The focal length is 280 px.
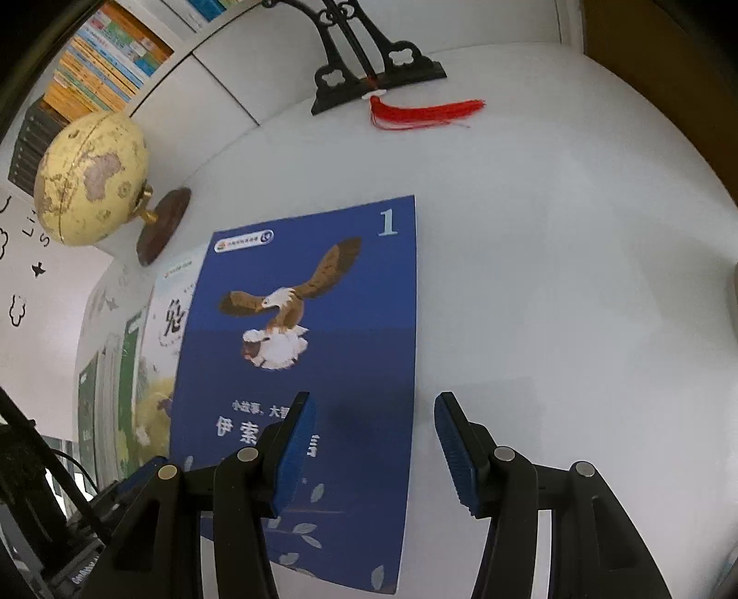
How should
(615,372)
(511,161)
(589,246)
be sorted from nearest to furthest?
(615,372), (589,246), (511,161)

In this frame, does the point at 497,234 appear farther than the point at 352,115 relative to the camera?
No

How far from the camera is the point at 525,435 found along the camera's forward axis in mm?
106

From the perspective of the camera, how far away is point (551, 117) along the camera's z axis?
14.6 centimetres

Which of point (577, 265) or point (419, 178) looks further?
point (419, 178)

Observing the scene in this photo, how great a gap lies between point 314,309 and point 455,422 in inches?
3.94

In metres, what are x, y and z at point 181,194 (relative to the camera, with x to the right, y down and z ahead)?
(-0.281, -0.195, 0.315)

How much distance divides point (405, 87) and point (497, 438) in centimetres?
31.6

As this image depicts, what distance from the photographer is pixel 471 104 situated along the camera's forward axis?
172mm

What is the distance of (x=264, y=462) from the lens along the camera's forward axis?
7.1cm

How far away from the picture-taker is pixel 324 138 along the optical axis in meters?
0.230

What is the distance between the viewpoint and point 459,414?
0.094 meters

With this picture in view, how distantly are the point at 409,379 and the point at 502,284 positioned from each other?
0.065 metres

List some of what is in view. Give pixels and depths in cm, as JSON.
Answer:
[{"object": "green book", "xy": [129, 350], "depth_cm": 25.9}, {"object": "meadow-cover book", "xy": [162, 332], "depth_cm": 20.0}]

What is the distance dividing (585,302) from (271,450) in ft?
0.485

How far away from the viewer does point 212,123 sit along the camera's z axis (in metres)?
0.288

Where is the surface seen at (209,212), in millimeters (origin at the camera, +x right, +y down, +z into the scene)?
(-191, -134, 273)

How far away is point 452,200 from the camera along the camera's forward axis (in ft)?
0.509
